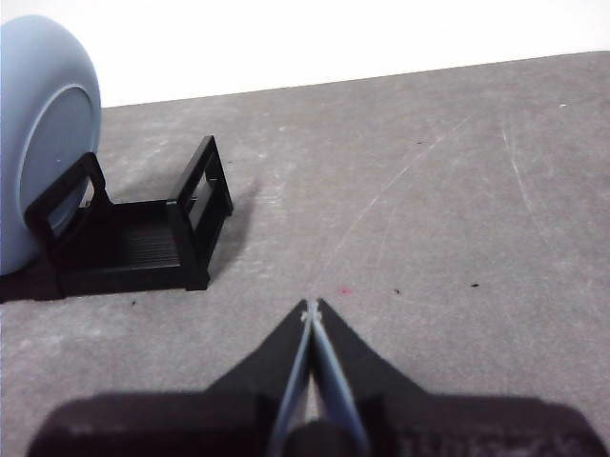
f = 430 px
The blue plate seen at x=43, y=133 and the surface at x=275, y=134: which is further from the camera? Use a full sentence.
Comparing the blue plate seen at x=43, y=133 with the surface at x=275, y=134, the object at greater depth is the surface at x=275, y=134.

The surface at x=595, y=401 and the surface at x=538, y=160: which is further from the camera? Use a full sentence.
Comparing the surface at x=595, y=401 with the surface at x=538, y=160, the object at greater depth is the surface at x=538, y=160.

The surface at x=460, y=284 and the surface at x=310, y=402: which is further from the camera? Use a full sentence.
Comparing the surface at x=460, y=284 with the surface at x=310, y=402, the object at greater depth is the surface at x=460, y=284.

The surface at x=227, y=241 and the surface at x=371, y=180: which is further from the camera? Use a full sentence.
Comparing the surface at x=227, y=241 with the surface at x=371, y=180, the object at greater depth is the surface at x=371, y=180.

